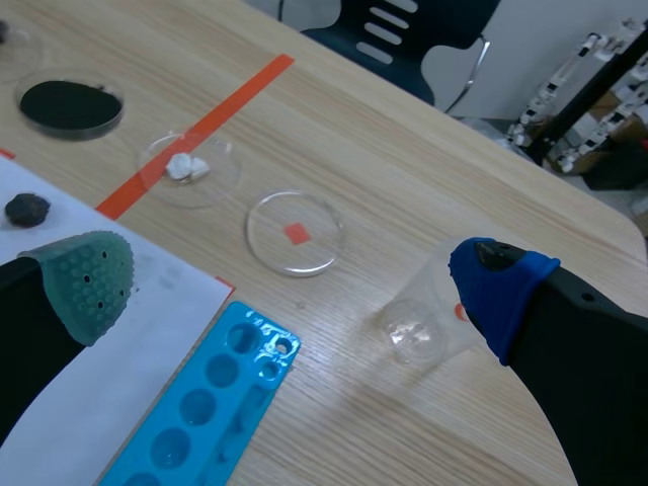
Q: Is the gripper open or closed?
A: Open
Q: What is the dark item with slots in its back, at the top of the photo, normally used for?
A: Sitting on
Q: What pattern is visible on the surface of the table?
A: Light wood grain
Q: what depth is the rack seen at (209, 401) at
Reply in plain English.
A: Around 21.2 centimeters.
